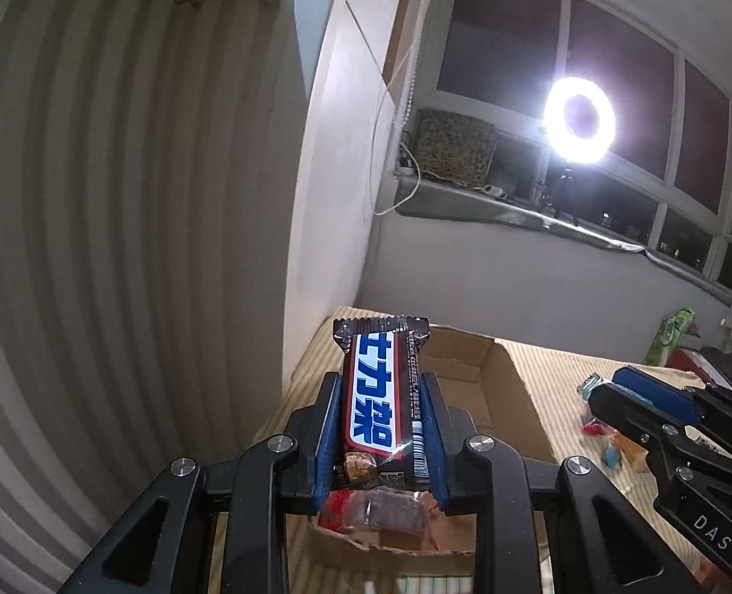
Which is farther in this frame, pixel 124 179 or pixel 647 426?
pixel 124 179

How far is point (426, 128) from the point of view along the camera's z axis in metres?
1.340

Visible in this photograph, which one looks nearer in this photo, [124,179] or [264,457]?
[264,457]

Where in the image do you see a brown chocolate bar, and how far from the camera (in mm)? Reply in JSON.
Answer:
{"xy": [381, 406], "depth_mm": 104}

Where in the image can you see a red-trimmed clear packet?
[376, 517]

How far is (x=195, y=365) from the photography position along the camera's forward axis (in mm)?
307

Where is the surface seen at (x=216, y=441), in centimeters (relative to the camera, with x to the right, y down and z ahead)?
(-19.1, 18.3, 35.7)

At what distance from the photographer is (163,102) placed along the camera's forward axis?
0.200 meters

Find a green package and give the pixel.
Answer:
[671, 334]

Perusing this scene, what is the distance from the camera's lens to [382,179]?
0.816 meters

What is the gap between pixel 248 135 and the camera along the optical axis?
0.686ft

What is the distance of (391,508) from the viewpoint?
0.182 metres

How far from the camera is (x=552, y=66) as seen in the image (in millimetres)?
1143

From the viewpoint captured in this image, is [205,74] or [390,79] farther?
[390,79]

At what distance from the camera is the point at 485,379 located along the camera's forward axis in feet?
1.154

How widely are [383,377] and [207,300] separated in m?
0.218

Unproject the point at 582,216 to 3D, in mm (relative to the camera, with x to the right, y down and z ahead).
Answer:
(1141, -430, 1416)

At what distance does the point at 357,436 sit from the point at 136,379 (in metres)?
0.277

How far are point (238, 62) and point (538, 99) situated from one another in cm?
162.1

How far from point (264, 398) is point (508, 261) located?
2.482 ft
